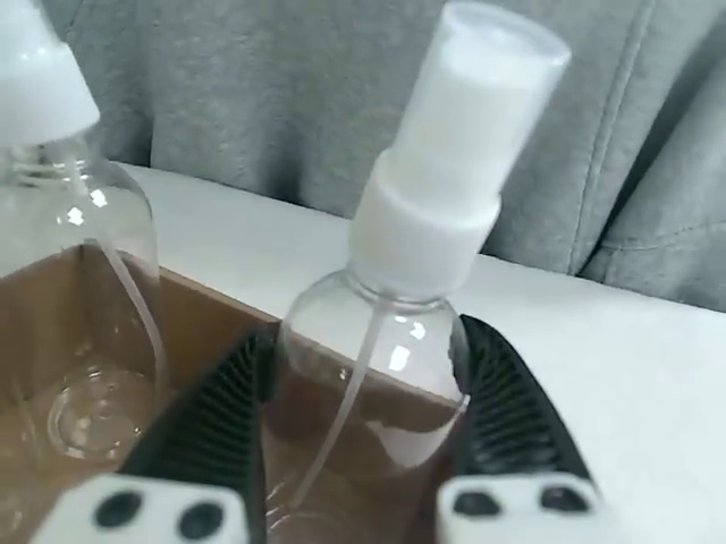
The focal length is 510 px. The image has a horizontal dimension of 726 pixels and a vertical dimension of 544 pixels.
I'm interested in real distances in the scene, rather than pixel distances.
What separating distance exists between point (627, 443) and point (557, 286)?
120mm

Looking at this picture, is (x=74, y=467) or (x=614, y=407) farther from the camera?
(x=614, y=407)

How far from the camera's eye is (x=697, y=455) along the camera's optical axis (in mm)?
228

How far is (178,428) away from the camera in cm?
9.1

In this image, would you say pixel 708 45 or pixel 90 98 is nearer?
pixel 90 98

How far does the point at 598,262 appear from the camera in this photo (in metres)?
0.319

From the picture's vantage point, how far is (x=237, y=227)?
12.71 inches

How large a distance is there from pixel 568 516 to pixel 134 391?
17.5cm

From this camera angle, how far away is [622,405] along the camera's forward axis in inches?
9.69

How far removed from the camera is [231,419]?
0.097 m

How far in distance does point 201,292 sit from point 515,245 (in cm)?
20.8

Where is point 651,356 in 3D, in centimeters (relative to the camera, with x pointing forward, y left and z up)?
(28.1, -15.2, -4.6)

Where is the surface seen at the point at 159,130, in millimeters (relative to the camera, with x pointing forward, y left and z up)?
(331, 138, 91)

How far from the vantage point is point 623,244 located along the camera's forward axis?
30.6cm

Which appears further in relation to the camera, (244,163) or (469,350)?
(244,163)

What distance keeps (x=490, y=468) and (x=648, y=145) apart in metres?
0.246

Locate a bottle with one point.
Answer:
(369, 391)

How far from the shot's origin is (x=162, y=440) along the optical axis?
0.287 ft
